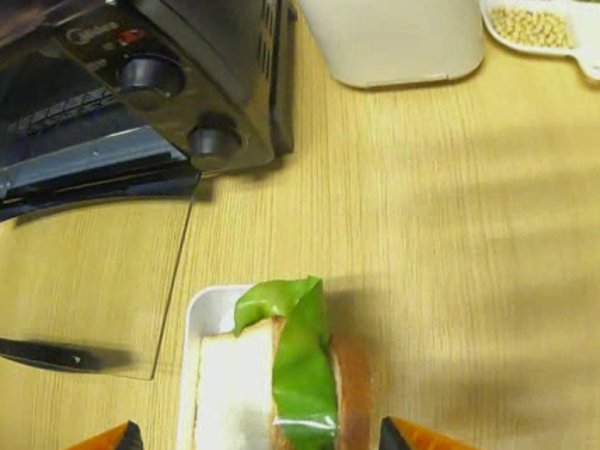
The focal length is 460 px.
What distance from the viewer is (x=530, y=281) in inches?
10.47

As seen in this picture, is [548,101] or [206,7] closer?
[206,7]

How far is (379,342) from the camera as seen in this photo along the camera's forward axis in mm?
280

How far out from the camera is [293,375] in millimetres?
167

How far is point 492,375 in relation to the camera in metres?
0.249

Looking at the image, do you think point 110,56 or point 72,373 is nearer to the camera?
point 110,56

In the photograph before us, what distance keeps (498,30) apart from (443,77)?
3.09 inches

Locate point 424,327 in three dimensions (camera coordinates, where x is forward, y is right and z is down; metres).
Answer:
(0.275, 0.079, 0.072)

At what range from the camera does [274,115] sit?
33.1cm

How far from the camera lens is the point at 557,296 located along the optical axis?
25.6cm

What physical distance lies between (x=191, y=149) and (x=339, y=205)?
0.374ft

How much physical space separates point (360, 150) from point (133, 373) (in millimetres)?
263

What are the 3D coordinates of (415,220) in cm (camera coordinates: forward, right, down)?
(30.7, 7.9, -0.4)

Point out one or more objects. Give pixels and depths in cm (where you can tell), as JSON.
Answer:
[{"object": "round wooden table", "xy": [533, 285], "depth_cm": 26.4}, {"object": "dark door handle", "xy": [38, 355], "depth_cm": 28.6}, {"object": "sandwich", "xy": [281, 411]}, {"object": "small white rectangular plate", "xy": [215, 309], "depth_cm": 28.7}, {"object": "white divided dish", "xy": [569, 9], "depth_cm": 30.8}, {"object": "black toaster oven", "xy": [101, 59], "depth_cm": 21.9}]

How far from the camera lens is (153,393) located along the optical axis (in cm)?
30.9

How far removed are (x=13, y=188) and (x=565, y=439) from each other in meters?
0.531

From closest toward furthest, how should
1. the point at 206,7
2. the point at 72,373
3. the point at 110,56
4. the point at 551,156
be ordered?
1. the point at 110,56
2. the point at 206,7
3. the point at 551,156
4. the point at 72,373

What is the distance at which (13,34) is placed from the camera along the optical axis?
205 millimetres
